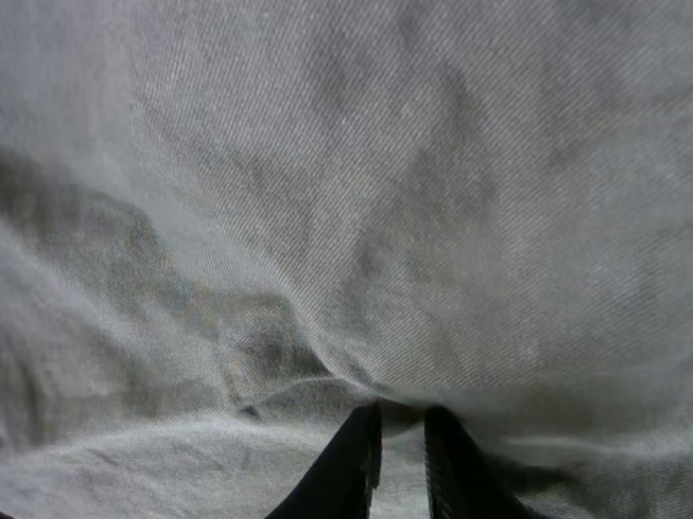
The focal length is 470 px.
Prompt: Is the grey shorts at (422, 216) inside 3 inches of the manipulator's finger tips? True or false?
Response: True

